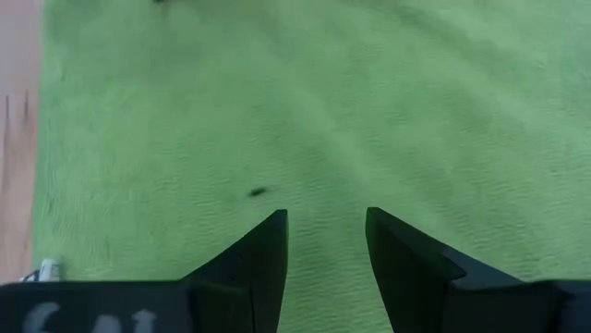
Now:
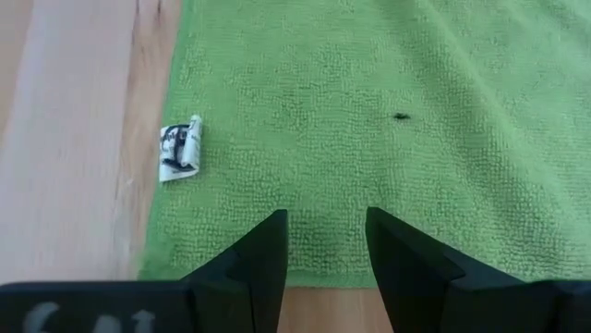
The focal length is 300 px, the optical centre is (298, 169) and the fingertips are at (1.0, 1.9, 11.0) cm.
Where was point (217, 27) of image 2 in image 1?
[84, 125]
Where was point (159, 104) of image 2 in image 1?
[30, 205]
